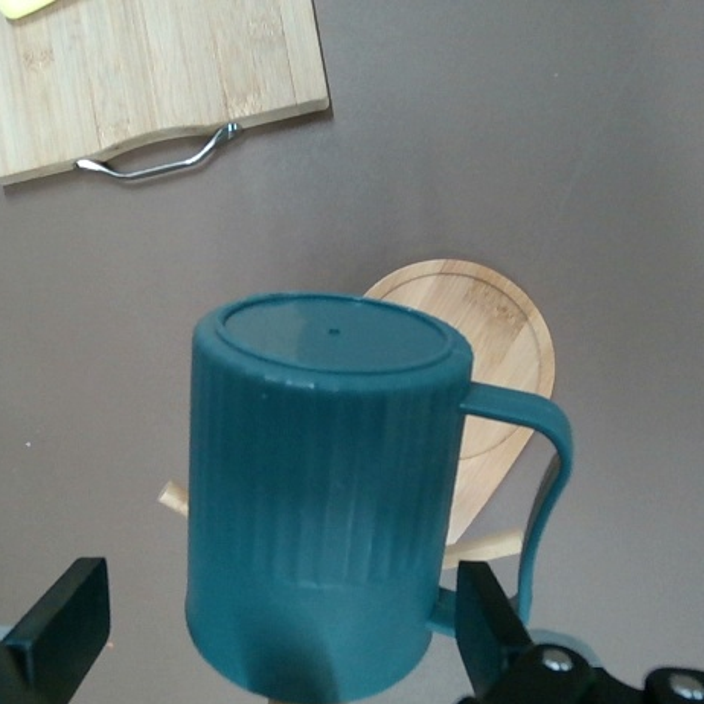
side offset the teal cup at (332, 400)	0.5 inches to the right.
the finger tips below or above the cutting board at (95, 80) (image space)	Below.
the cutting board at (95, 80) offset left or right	5.5 inches to the left.
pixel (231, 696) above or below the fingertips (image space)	Below.
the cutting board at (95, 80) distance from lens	15.5 inches.
